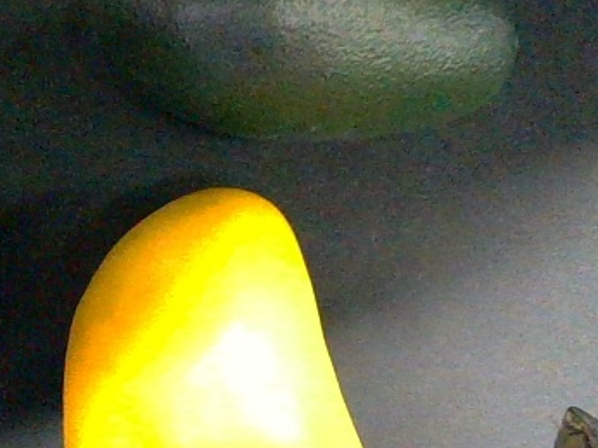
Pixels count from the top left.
* **dark green avocado in frame:** Yes.
